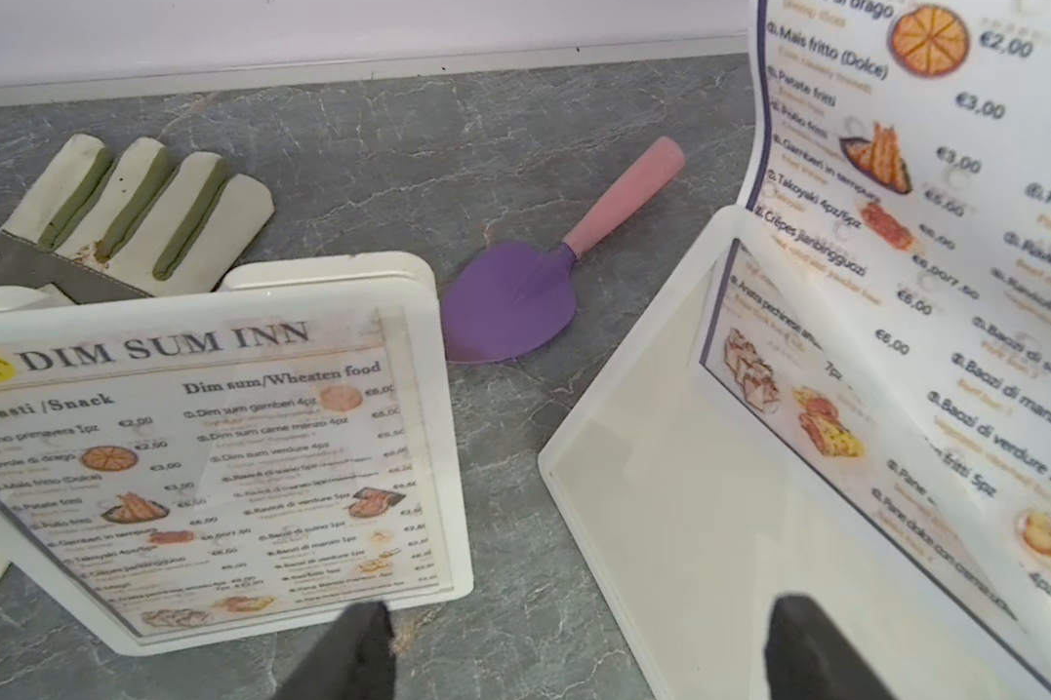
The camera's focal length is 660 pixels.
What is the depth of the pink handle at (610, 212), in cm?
45.5
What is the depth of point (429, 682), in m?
0.327
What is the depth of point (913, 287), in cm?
17.2
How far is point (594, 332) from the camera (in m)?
0.429
